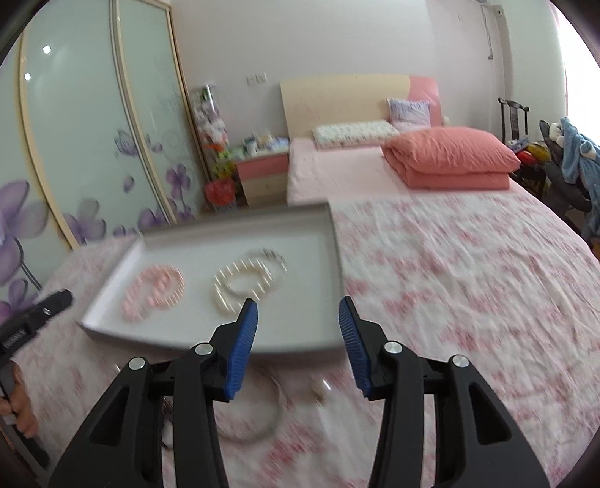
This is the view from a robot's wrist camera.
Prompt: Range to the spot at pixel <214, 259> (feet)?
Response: 1.0 ft

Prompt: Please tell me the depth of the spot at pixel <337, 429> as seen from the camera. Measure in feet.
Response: 0.4 ft

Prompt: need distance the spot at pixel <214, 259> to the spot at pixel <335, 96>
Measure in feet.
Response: 6.5 ft

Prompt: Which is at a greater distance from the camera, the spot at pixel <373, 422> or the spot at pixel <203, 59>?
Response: the spot at pixel <203, 59>

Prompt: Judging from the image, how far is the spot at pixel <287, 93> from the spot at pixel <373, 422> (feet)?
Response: 7.1 ft

